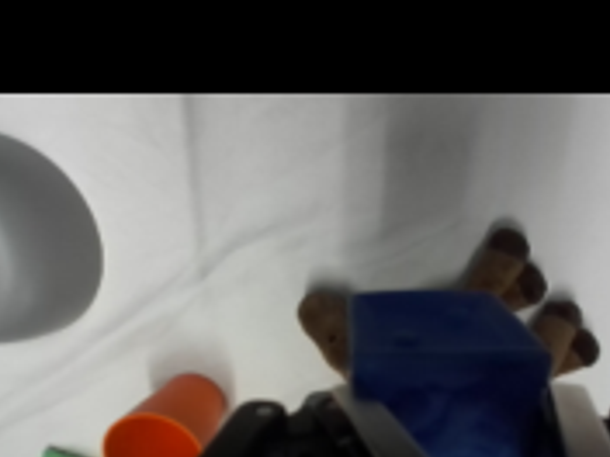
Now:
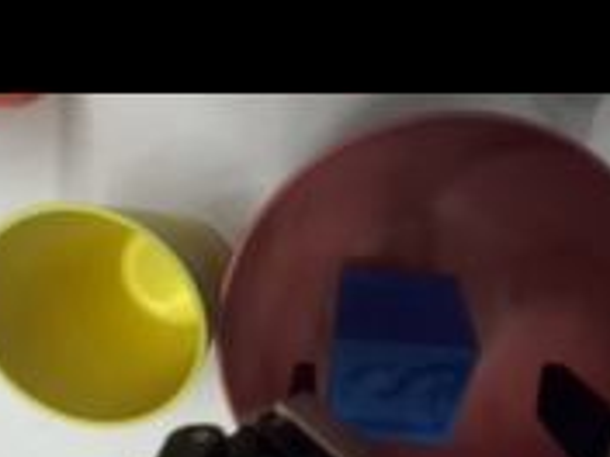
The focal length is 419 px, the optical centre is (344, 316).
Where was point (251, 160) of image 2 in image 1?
hidden
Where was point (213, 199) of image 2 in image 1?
out of view
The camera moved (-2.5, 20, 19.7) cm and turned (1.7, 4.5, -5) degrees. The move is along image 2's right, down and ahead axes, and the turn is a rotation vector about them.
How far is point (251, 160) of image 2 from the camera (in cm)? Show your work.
Same point in image 1: hidden, so can't triangulate
Estimated depth ≈ 19.6 cm
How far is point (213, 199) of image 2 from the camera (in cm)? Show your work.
Same point in image 1: out of view, so can't triangulate
Estimated depth ≈ 20.1 cm
